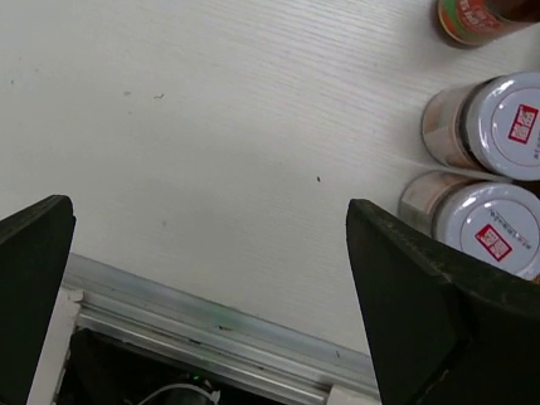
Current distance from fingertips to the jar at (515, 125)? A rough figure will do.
0.21 metres
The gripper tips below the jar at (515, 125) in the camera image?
yes
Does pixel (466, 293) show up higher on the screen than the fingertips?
no
